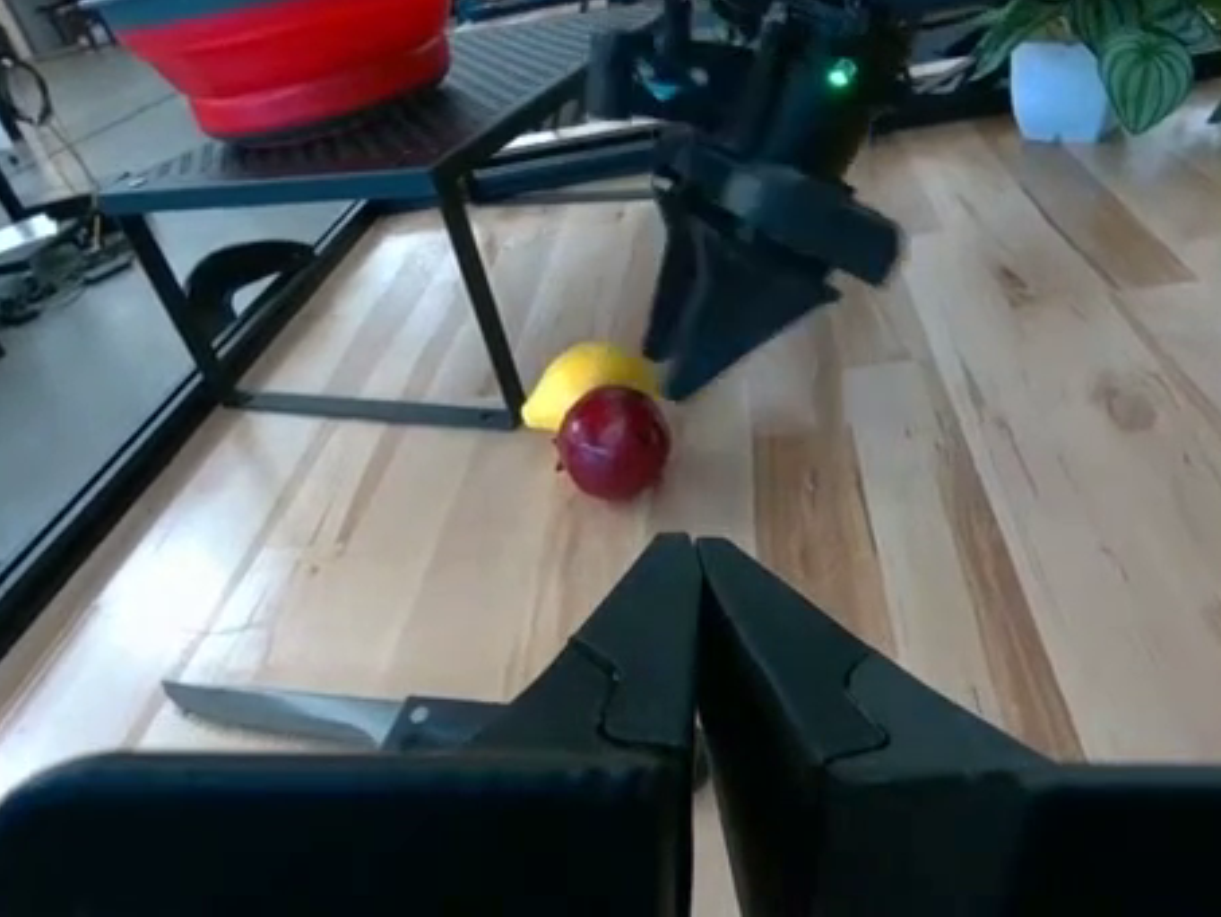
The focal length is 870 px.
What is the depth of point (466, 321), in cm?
56.7
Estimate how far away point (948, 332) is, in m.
0.438
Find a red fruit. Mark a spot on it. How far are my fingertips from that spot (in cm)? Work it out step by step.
Where the fingertips would meet: pixel (696, 592), depth ≈ 11.0 cm
Red fruit: pixel (614, 436), depth ≈ 35.7 cm
Forward = object depth - fingertip depth = 35.7 - 11.0 = 24.7 cm
Right of the fingertips ≈ -1.1 cm
Down from the fingertips ≈ -2.0 cm
Total distance = sqrt(forward^2 + right^2 + down^2) = sqrt(24.7^2 + (-1.1)^2 + (-2.0)^2) = 24.8 cm
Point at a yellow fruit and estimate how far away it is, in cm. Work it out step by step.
Location: (595, 364)
Edge pixels: (528, 400), (646, 362)
Size in the image = sqrt((646 - 528)^2 + (400 - 362)^2) = 124 px
Physical size ≈ 5.8 cm
Depth = focal length * physical size / size in the image = 870 * 5.8 / 124 = 40.7 cm
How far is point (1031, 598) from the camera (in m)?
0.287
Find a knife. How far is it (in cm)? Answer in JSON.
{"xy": [415, 724], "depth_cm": 28.2}
